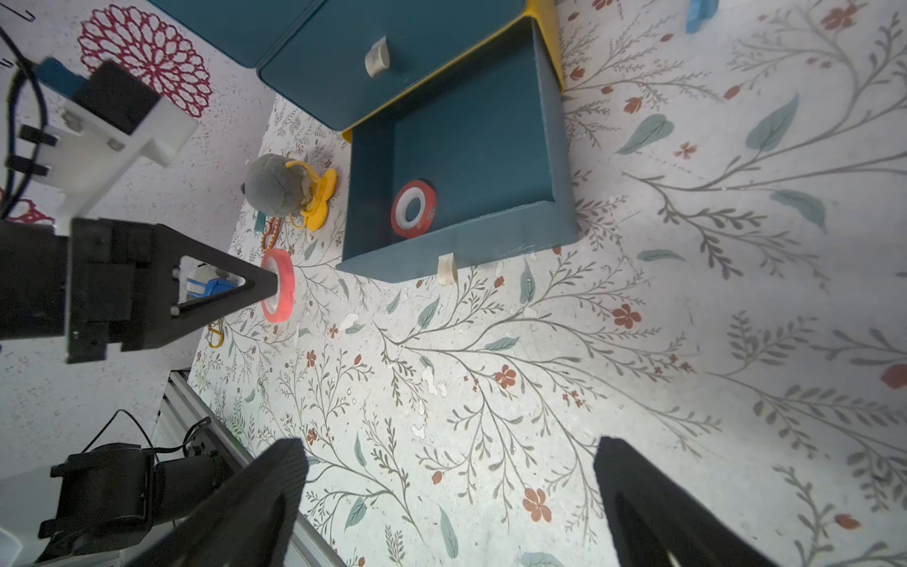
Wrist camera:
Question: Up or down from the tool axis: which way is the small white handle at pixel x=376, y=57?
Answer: up

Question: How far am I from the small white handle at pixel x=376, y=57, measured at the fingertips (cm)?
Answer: roughly 21.6 cm

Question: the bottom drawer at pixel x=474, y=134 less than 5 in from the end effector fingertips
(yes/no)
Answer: no

